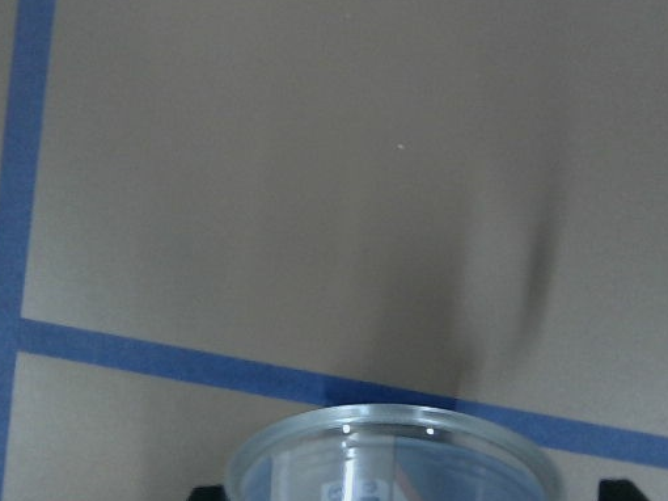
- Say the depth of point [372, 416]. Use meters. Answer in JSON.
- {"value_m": 0.174}
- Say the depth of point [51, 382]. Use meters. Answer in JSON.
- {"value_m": 0.181}
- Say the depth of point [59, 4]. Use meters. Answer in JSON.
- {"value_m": 0.171}
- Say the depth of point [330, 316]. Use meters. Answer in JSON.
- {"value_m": 0.177}
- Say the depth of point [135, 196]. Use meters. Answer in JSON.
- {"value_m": 0.175}
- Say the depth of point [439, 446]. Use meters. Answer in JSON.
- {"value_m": 0.172}
